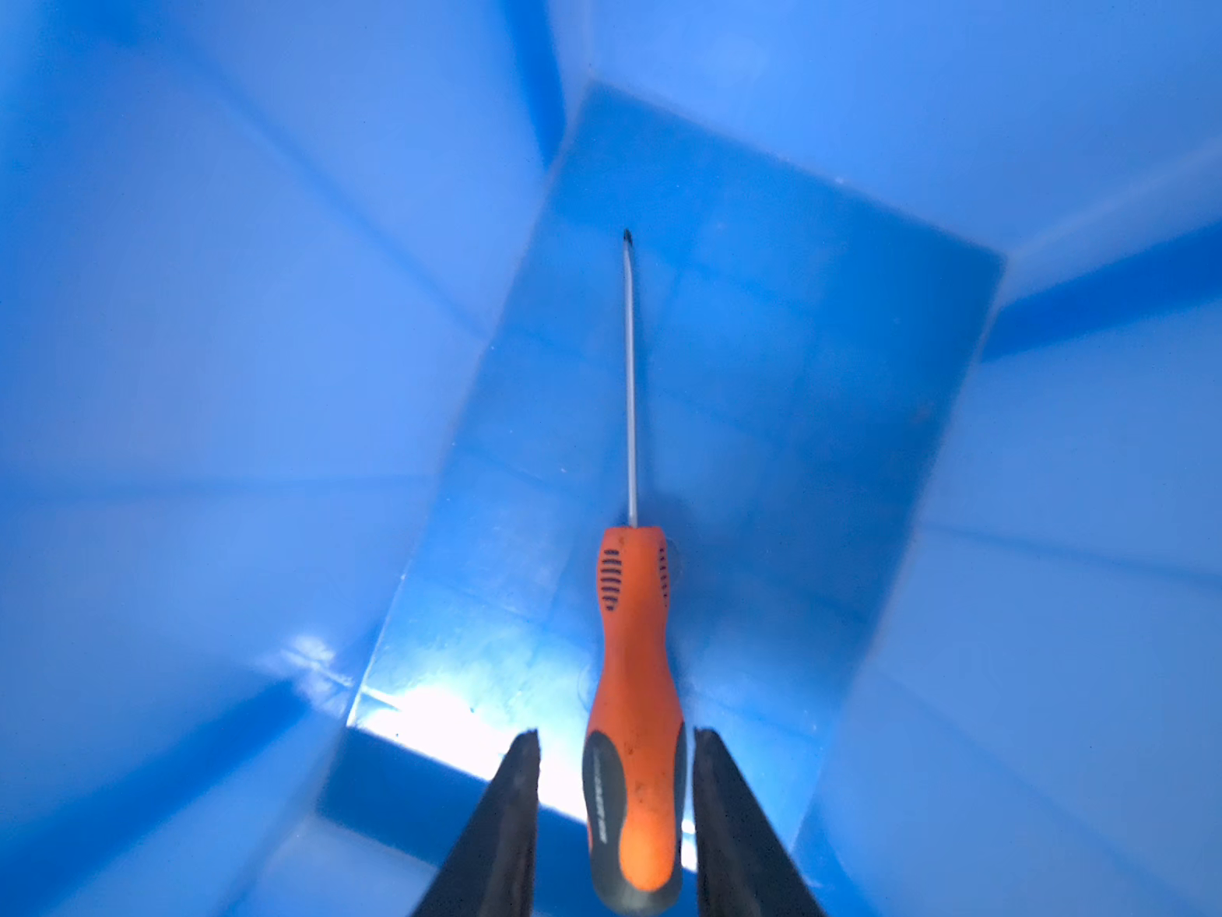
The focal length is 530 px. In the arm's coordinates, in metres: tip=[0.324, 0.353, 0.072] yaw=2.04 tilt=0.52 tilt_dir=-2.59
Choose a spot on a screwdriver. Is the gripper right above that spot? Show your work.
Screwdriver: at (633, 647)
Spot straight below the gripper: (616, 703)
Error right in the picture ≈ 0.003 m
Error up in the picture ≈ 0.011 m
Picture right, in the arm's axes = (cos(yaw), sin(yaw)) = (cos(2.04), sin(2.04)) = (-0.452, 0.892)
Picture up, in the arm's axes = (-sin(yaw), cos(yaw)) = (-0.892, -0.452)
Move = error right × picture right + error up × picture up = 0.003 × (-0.452, 0.892) + 0.011 × (-0.892, -0.452) = (-0.011, -0.002) m
Target = tip + move = (0.324, 0.353) + (-0.011, -0.002) = (0.313, 0.351) m
Length of the move = √((-0.011)² + (-0.002)²) = 0.011 m
Lined up (within 0.02 m)? 0.011 < 0.02, so yes
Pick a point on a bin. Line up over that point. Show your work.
Bin: at (124, 405)
Spot straight below the gripper: (616, 703)
Error right in the picture ≈ -0.047 m
Error up in the picture ≈ 0.054 m
Picture right, in the arm's axes = (cos(yaw), sin(yaw)) = (cos(2.04), sin(2.04)) = (-0.452, 0.892)
Picture up, in the arm's axes = (-sin(yaw), cos(yaw)) = (-0.892, -0.452)
Move = error right × picture right + error up × picture up = -0.047 × (-0.452, 0.892) + 0.054 × (-0.892, -0.452) = (-0.027, -0.066) m
Target = tip + move = (0.324, 0.353) + (-0.027, -0.066) = (0.297, 0.287) m
Length of the move = √((-0.027)² + (-0.066)²) = 0.071 m
Lined up before moving (within 0.02 m)? 0.071 ≥ 0.02, so no
